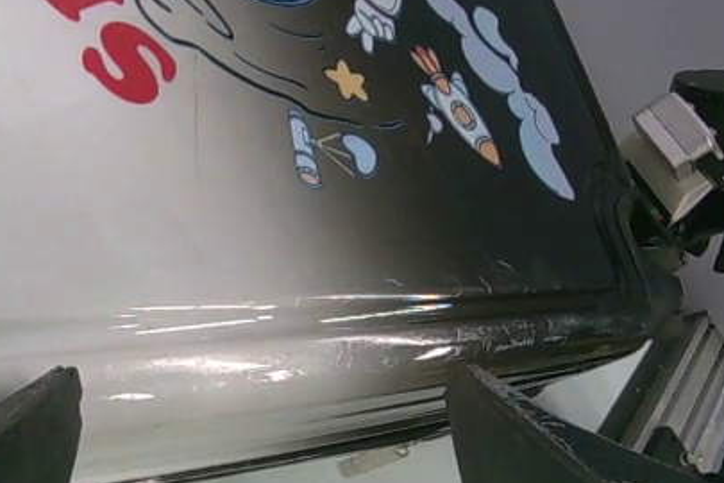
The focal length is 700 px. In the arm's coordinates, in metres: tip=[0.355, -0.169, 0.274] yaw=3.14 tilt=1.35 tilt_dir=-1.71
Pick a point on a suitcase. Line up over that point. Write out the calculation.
Suitcase: pixel (222, 131)
Where the gripper would land: (189, 405)
Offset right in the picture ≈ 0.006 m
Offset up in the picture ≈ 0.085 m
Picture right, in the arm's axes = (cos(yaw), sin(yaw)) = (cos(3.14), sin(3.14)) = (-1.000, 0.002)
Picture up, in the arm's axes = (-sin(yaw), cos(yaw)) = (-0.002, -1.000)
Move = offset right × picture right + offset up × picture up = 0.006 × (-1.000, 0.002) + 0.085 × (-0.002, -1.000) = (-0.006, -0.085) m
New position = tip + move = (0.355, -0.169) + (-0.006, -0.085) = (0.349, -0.254) m
Distance to move = √((-0.006)² + (-0.085)²) = 0.085 m
Lined up already (within 0.02 m)? 0.085 ≥ 0.02, so no
